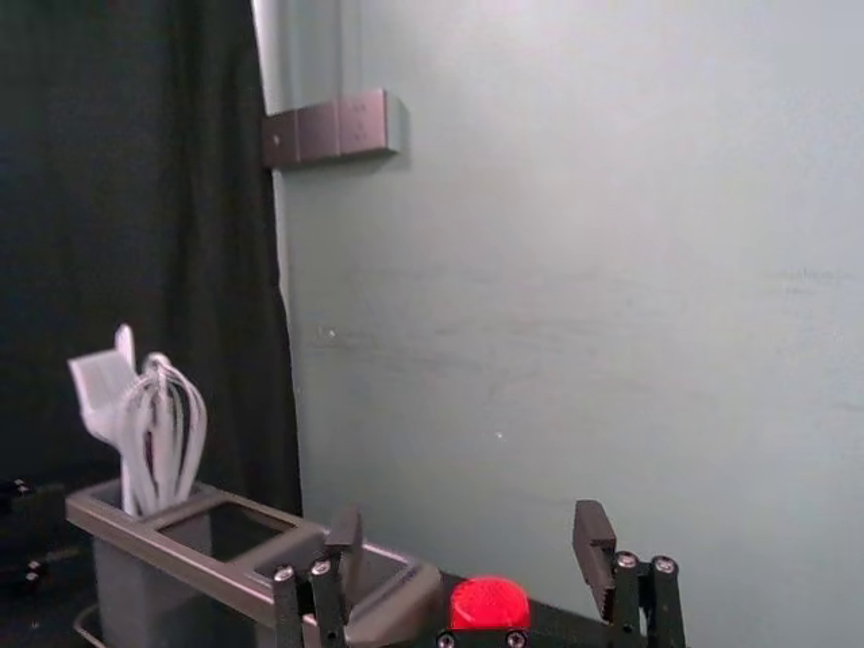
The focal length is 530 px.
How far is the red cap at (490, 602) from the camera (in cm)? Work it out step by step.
Actual size ≈ 2.9 cm
Endpoints: (450, 604), (528, 602)
Size in pixels = √((528 - 450)² + (604 - 602)²) = 78 px
Depth = focal length · actual size / size in pixels = 530 · 2.9 / 78 = 19.7 cm
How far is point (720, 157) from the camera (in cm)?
61.9
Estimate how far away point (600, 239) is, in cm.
69.9
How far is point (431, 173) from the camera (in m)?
0.811
